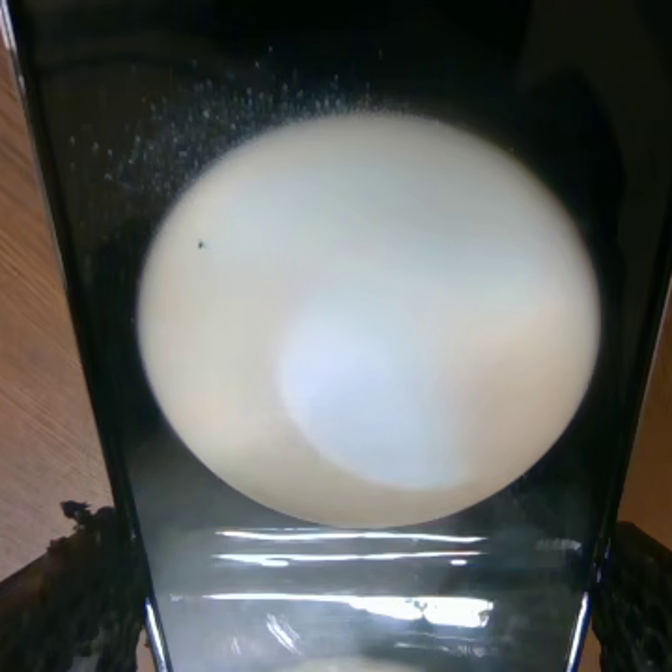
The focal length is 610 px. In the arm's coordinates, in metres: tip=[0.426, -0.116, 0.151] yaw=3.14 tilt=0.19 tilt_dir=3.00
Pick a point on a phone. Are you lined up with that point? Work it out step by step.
Phone: at (157, 77)
Where the gripper would land: (373, 551)
Gap right in the picture ≈ -0.022 m
Gap up in the picture ≈ 0.068 m
Picture right, in the arm's axes = (cos(yaw), sin(yaw)) = (cos(3.14), sin(3.14)) = (-1.000, 0.002)
Picture up, in the arm's axes = (-sin(yaw), cos(yaw)) = (-0.002, -1.000)
Move = gap right × picture right + gap up × picture up = -0.022 × (-1.000, 0.002) + 0.068 × (-0.002, -1.000) = (0.022, -0.068) m
Target = tip + move = (0.426, -0.116) + (0.022, -0.068) = (0.448, -0.184) m
Distance to move = √(0.022² + (-0.068)²) = 0.071 m
Lined up (within 0.02 m)? 0.071 ≥ 0.02, so no
